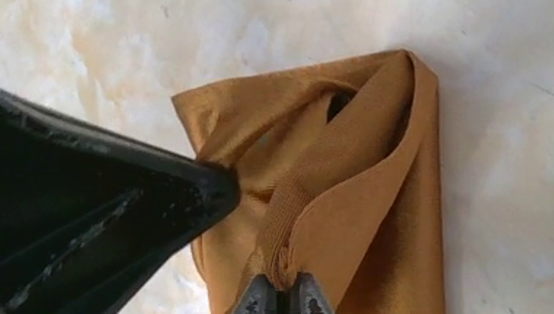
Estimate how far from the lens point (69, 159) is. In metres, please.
About 0.148 m from the camera.

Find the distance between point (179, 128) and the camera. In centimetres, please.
Maybe 25.5 cm.

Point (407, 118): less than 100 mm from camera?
no

